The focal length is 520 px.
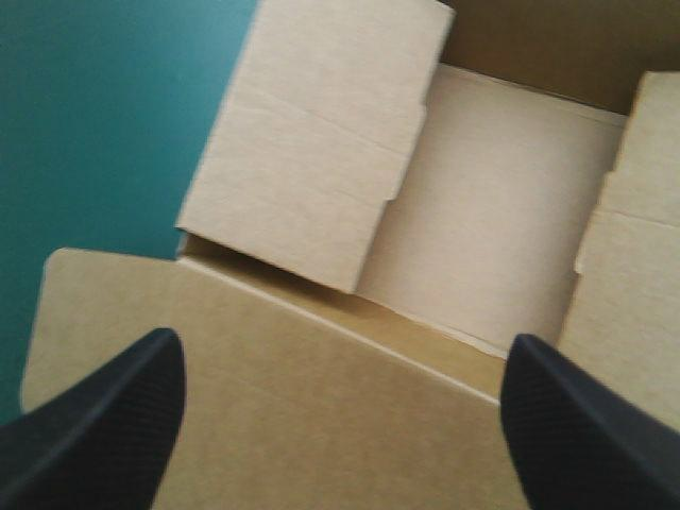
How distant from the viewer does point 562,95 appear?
36.0 centimetres

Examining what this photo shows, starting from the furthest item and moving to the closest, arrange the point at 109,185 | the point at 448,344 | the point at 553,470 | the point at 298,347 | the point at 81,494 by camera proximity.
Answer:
the point at 109,185, the point at 448,344, the point at 298,347, the point at 553,470, the point at 81,494

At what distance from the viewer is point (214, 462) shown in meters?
0.282

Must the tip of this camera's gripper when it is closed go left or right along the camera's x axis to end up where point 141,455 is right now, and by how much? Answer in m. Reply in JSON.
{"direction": "left", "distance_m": 0.038}

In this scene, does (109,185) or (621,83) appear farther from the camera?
(109,185)

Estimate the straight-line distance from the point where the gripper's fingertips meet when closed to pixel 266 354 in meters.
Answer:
0.161

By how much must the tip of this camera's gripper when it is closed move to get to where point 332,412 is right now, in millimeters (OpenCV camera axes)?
(-5, 60, 143)

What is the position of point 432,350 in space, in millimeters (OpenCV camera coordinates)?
(52, 66, 291)

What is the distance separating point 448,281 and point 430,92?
136 millimetres

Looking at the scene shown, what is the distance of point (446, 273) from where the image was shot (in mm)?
351

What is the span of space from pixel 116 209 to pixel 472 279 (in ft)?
0.894

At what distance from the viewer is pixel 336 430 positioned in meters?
0.264

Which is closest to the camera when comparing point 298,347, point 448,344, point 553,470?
point 553,470

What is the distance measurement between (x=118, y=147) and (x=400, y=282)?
0.812 ft

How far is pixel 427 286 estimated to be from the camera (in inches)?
13.86

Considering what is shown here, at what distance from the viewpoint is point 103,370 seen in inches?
3.81

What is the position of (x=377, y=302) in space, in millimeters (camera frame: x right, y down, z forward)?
(27, 49, 357)

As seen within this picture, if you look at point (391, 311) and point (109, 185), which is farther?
point (109, 185)

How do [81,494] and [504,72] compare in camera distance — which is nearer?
[81,494]

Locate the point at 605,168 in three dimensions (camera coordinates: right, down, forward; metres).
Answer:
(0.174, -0.041, 0.346)

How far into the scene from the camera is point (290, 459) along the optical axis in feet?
0.892

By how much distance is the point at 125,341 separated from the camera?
290mm

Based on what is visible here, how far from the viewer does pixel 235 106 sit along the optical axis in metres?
0.286

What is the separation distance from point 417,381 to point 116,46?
36.7 cm

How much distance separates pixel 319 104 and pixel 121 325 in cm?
16.4

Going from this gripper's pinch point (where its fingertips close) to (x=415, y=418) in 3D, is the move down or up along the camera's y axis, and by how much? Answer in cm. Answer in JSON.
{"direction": "down", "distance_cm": 5.8}
